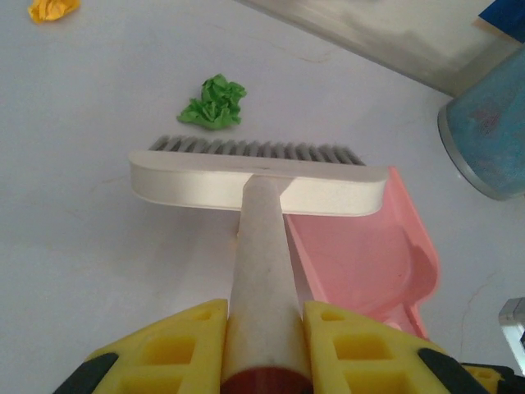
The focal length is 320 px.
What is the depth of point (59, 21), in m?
0.328
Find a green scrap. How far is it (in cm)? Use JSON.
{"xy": [216, 111], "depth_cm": 35.3}
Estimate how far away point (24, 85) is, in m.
0.286
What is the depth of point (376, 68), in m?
0.572
